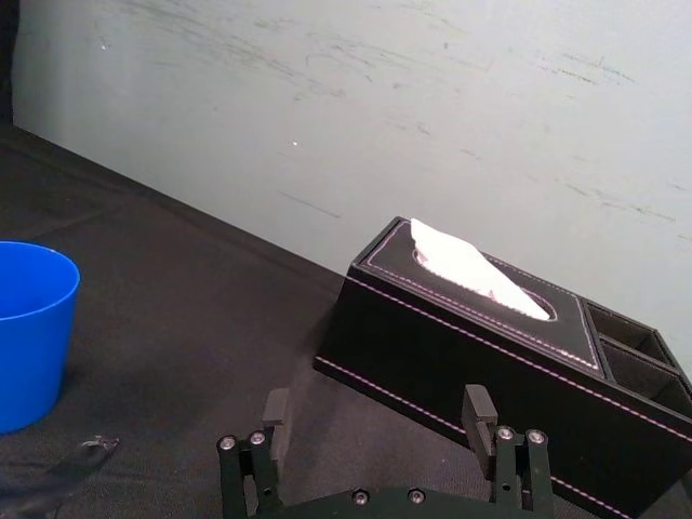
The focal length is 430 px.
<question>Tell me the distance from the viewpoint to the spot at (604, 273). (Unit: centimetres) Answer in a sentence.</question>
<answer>From the viewpoint of this photo, the spot at (604, 273) is 60.9 centimetres away.</answer>
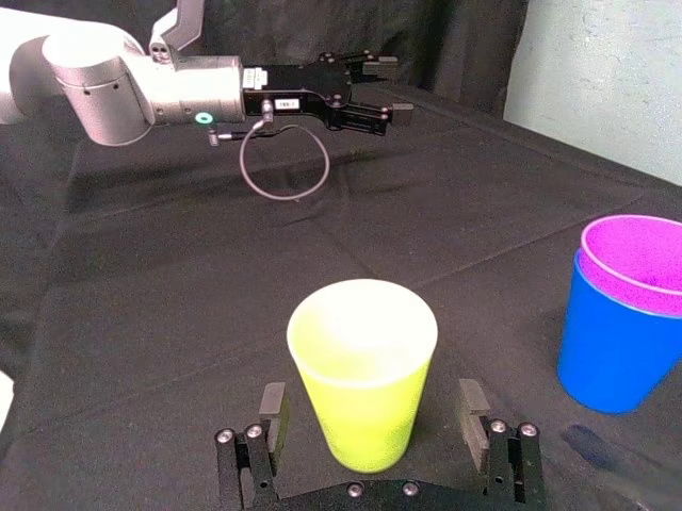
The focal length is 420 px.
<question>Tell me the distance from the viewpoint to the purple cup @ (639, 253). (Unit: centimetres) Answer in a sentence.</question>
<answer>From the viewpoint of this photo, the purple cup @ (639, 253) is 22.3 centimetres away.</answer>
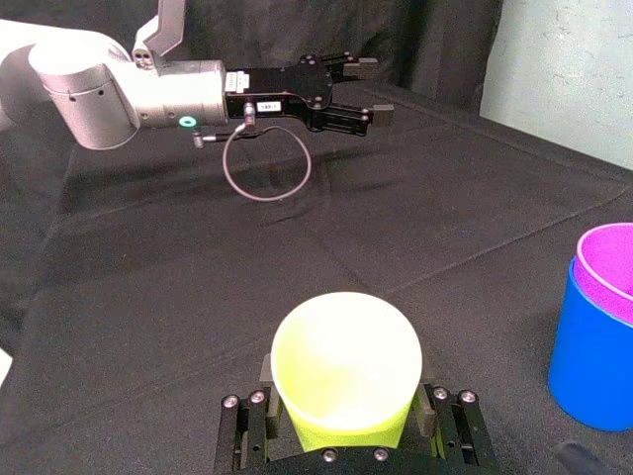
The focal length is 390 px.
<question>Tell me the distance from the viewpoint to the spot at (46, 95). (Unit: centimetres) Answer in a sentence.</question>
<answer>From the viewpoint of this photo, the spot at (46, 95) is 35.9 centimetres away.</answer>
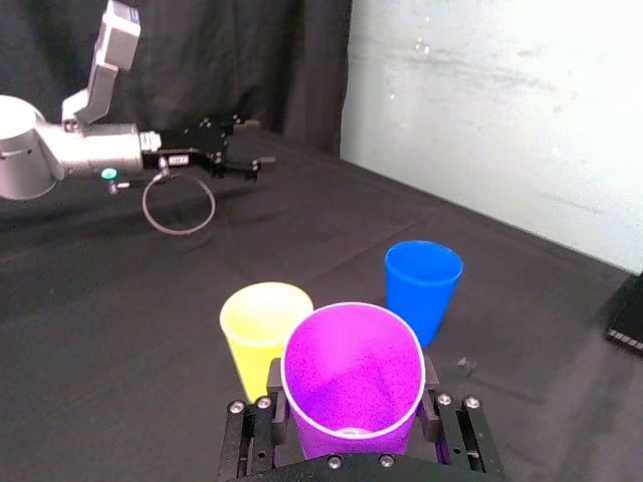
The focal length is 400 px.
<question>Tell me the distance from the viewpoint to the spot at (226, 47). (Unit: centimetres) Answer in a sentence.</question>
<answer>From the viewpoint of this photo, the spot at (226, 47) is 81.8 centimetres away.</answer>
